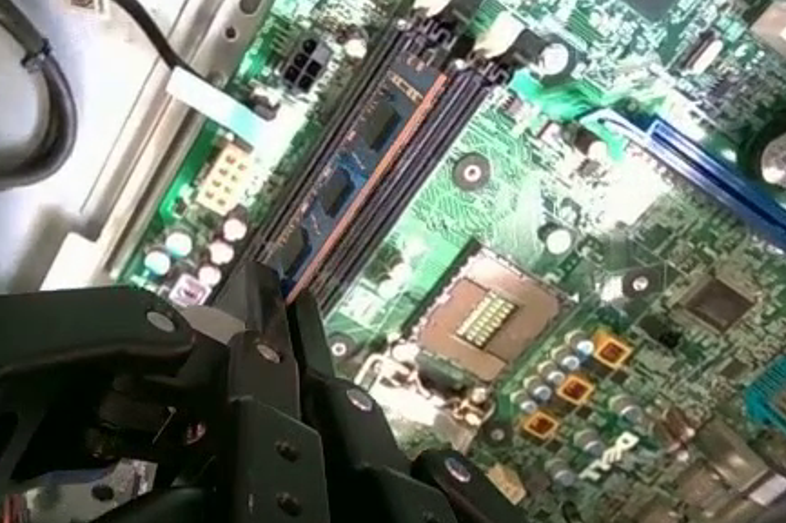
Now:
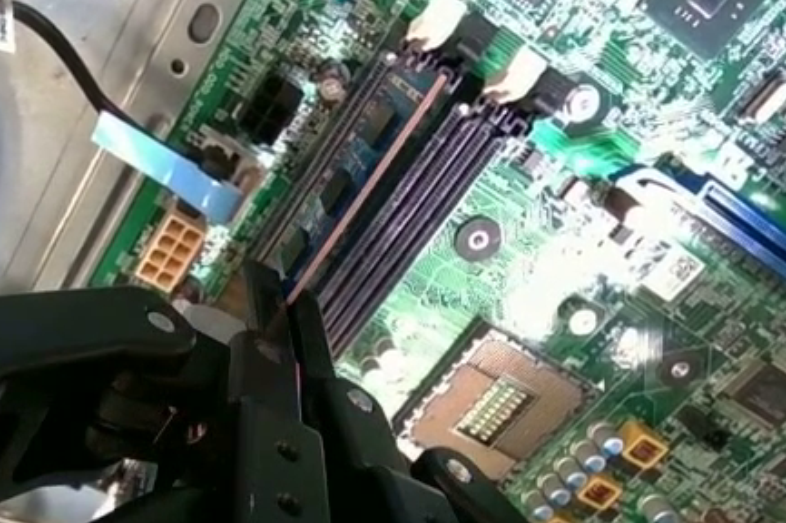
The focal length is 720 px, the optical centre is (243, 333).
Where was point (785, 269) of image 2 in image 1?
[723, 197]
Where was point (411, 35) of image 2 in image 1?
[417, 4]
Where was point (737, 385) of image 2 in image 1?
[688, 297]
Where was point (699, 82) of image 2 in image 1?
[648, 41]
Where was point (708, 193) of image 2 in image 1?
[655, 130]
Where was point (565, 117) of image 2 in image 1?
[541, 70]
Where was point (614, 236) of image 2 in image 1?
[582, 169]
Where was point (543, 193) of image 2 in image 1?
[524, 133]
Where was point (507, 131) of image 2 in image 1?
[493, 81]
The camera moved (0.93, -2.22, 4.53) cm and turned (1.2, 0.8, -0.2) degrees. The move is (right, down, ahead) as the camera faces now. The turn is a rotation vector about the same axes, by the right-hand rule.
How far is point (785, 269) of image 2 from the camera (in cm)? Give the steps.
In image 1: (723, 197)
Lens distortion: small
With the camera's turn undone = (723, 197) rotated by (-1.2, -0.8, 0.2) degrees = (707, 215)
Parallax in x = 707 - 785 = -78 px
Pixels from centre = 707 - 243 = 464 px
Depth = (focal length * move right - pixels from centre * move ahead) / parallax = (720 * 0.93 - 464 * 4.53) / (-78) = (669.6 - 2101.92) / (-78) = -1432.32 / (-78) = 18.4 cm
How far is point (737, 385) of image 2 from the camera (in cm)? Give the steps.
In image 1: (688, 297)
Lens distortion: small
With the camera's turn undone = (688, 297) rotated by (-1.2, -0.8, 0.2) degrees = (674, 314)
Parallax in y = 314 - 385 = -71 px
Pixels from centre = 314 - 333 = -19 px
Depth = (focal length * move down - pixels from centre * move ahead) / parallax = (720 * (-2.22) - (-19) * 4.53) / (-71) = (-1598.4 - (-86.07)) / (-71) = -1512.33 / (-71) = 21.3 cm
